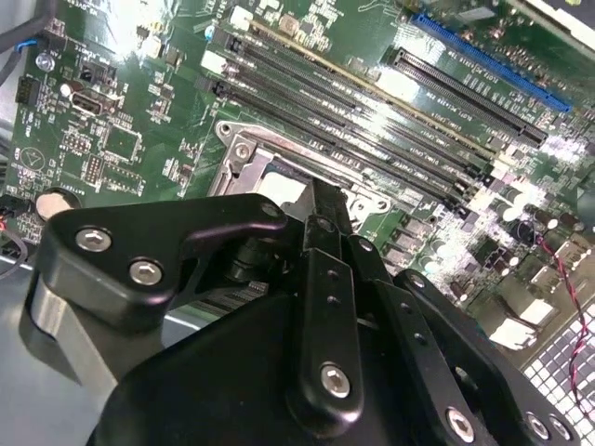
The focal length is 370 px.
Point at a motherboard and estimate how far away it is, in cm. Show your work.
Pixel: (444, 111)
Opposite edges: (26, 70), (583, 190)
Apparent size = √((583 - 26)² + (190 - 70)²) = 570 px
Actual size ≈ 30.0 cm
Depth = focal length · actual size / apparent size = 370 · 30.0 / 570 = 19.5 cm
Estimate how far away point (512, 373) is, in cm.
9.2
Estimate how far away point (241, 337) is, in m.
0.07
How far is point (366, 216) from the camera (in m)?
0.21
